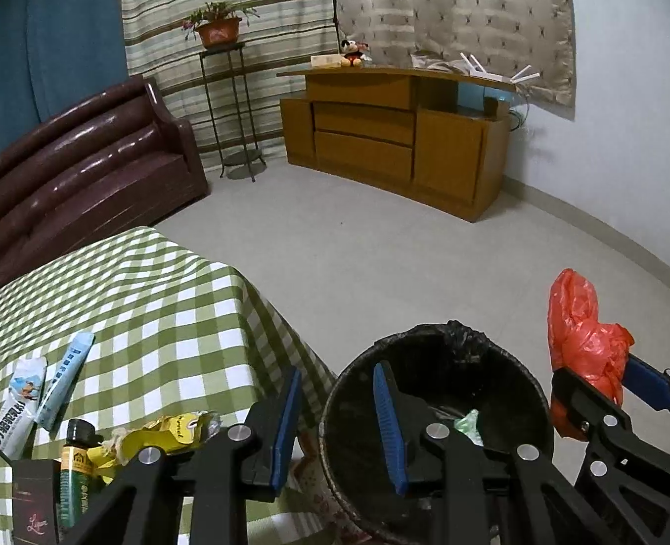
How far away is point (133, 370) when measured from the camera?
0.153m

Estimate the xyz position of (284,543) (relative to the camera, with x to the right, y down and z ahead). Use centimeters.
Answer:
(-2.1, 10.7, 8.4)

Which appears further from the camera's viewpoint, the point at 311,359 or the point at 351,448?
the point at 311,359

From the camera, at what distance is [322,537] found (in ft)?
0.335

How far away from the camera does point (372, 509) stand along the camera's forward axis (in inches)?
7.84

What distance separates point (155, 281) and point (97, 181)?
1.911 meters

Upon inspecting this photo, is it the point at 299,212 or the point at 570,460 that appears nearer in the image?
the point at 570,460

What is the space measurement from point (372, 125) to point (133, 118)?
5.326 ft

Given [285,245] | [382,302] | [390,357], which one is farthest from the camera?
[285,245]

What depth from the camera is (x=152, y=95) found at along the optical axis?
1575 millimetres

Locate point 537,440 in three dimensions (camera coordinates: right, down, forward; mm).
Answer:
(187, 149, 202)

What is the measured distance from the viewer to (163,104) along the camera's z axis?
1.638m

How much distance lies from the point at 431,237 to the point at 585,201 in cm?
96.4

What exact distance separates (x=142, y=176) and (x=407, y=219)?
4.712 ft

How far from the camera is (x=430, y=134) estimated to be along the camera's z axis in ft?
3.914

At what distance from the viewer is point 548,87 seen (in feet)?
3.294

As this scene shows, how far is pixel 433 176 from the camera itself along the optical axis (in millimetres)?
1309

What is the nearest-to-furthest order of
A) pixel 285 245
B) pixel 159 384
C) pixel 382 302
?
pixel 159 384, pixel 382 302, pixel 285 245

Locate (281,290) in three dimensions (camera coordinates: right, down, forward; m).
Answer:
(-0.189, 0.062, 1.066)

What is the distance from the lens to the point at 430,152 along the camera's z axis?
1.246 meters

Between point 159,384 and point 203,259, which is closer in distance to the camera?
point 159,384

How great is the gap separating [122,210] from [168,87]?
3.398ft

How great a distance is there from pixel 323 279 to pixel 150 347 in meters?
0.930
